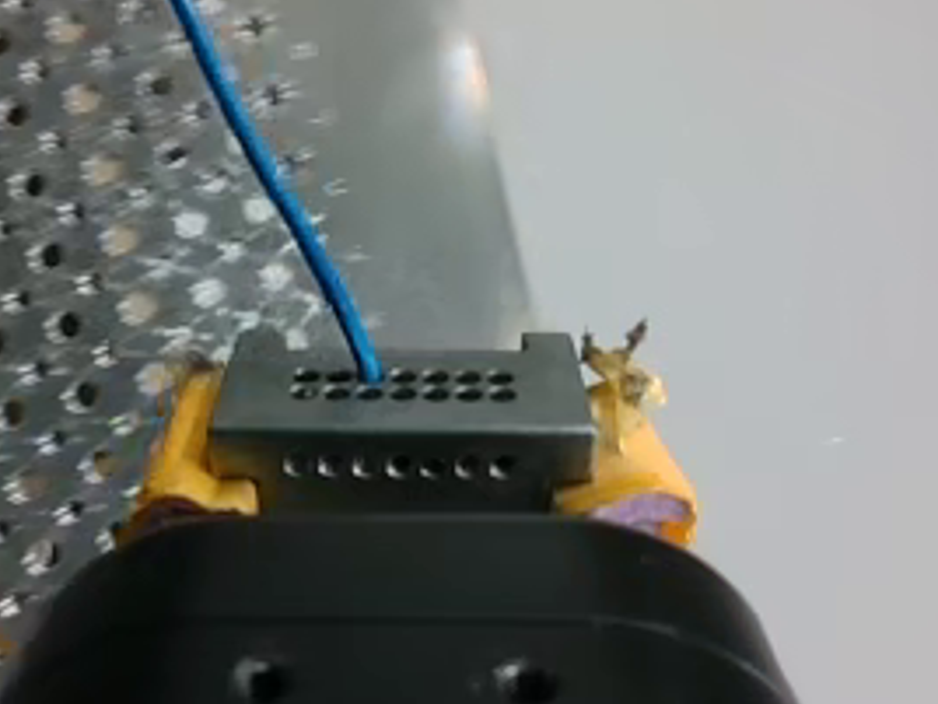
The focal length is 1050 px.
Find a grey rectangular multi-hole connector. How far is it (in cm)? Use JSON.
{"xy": [460, 436], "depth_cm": 11.8}
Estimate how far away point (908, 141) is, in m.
0.348
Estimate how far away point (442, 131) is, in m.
0.325
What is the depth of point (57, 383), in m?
0.304
